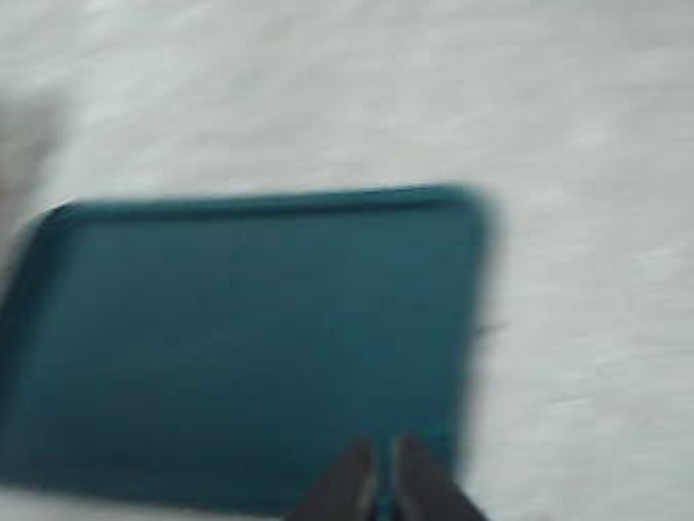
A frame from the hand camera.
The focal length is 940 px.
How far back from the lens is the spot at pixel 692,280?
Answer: roughly 37.8 centimeters
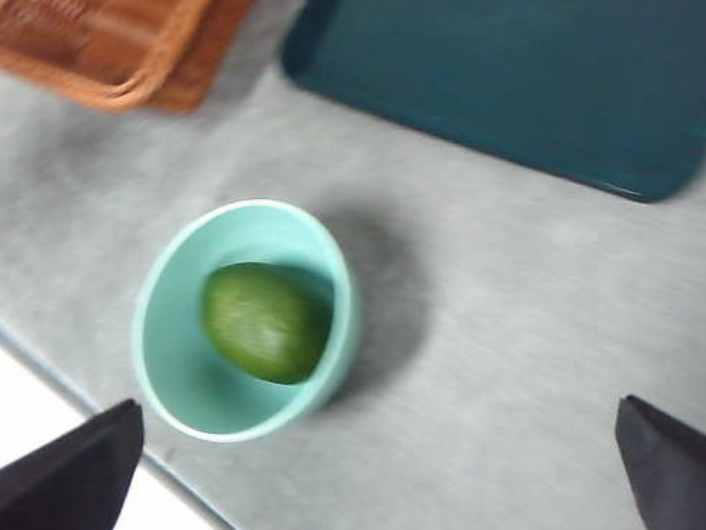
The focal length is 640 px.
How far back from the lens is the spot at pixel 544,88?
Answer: roughly 34.4 centimeters
